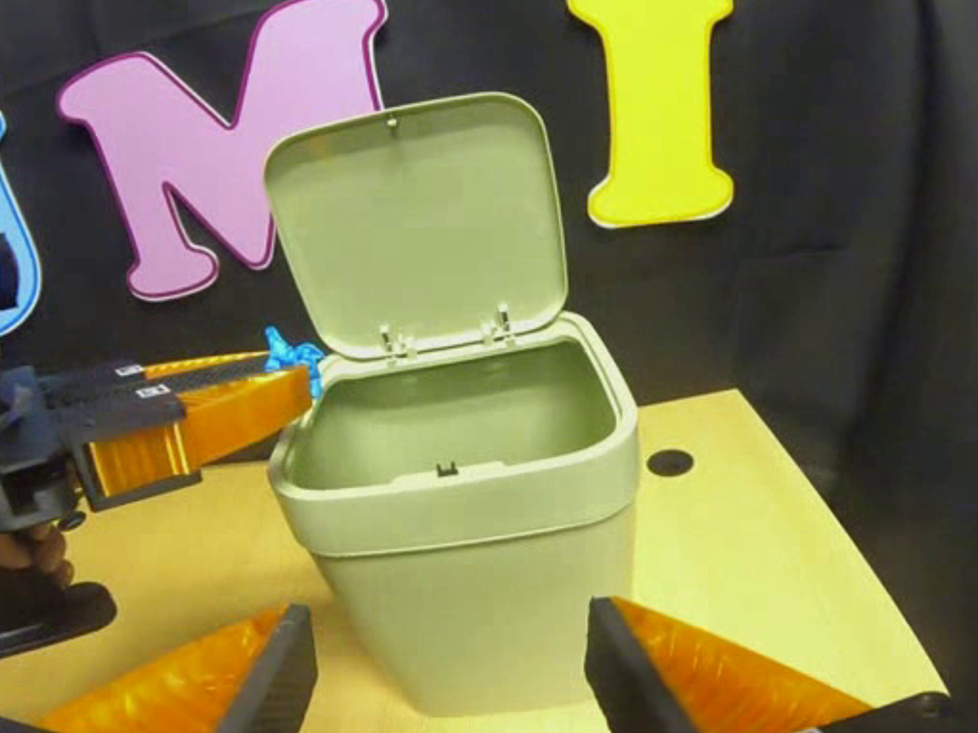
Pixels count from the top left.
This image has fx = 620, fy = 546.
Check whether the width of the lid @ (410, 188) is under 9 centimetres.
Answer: No
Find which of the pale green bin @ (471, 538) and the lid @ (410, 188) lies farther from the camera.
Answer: The lid.
